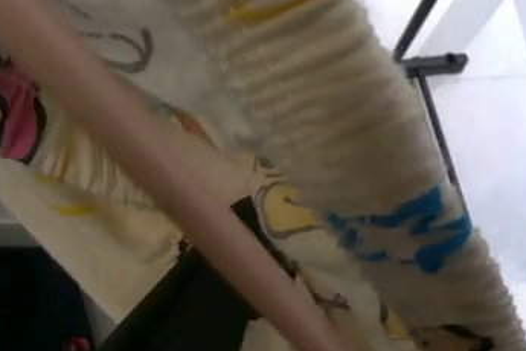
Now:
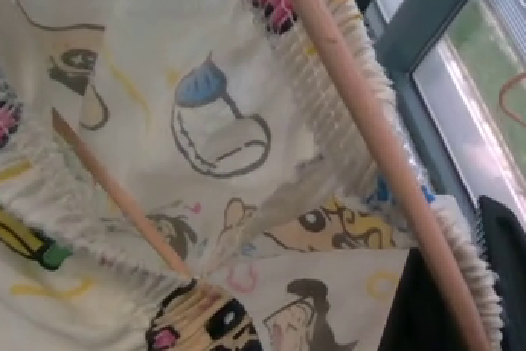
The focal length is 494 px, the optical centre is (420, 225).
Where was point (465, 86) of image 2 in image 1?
out of view
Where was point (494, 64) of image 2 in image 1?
out of view
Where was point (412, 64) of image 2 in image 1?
out of view
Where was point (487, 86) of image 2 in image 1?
out of view
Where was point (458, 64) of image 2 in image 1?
out of view
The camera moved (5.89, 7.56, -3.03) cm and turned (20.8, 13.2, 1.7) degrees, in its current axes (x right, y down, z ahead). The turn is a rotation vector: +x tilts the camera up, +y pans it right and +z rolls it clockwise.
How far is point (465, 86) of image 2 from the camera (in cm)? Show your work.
Same point in image 1: out of view, so can't triangulate
Depth: about 146.8 cm
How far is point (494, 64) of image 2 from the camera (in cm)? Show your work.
Same point in image 1: out of view, so can't triangulate
Depth: about 138.6 cm
